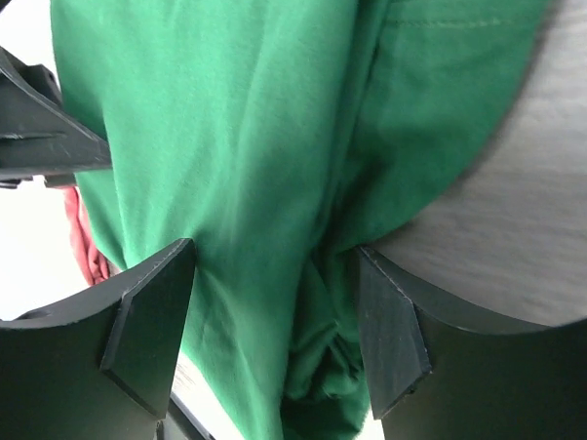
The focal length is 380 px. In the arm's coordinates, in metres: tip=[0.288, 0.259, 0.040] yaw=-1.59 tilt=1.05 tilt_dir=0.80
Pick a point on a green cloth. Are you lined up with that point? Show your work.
Green cloth: at (282, 113)
Spot straight below the gripper: (269, 251)
Offset right in the picture ~ 0.017 m
Offset up in the picture ~ 0.052 m
Picture right, in the arm's axes = (cos(yaw), sin(yaw)) = (cos(-1.59), sin(-1.59)) = (-0.019, -1.000)
Picture up, in the arm's axes = (-sin(yaw), cos(yaw)) = (1.000, -0.019)
Move = offset right * picture right + offset up * picture up = 0.017 * (-0.019, -1.000) + 0.052 * (1.000, -0.019) = (0.052, -0.018) m
New position = tip + move = (0.288, 0.259) + (0.052, -0.018) = (0.340, 0.241) m
Distance to move = sqrt(0.052**2 + (-0.018)**2) = 0.055 m
Lined up (within 0.02 m)? 0.055 >= 0.02, so no
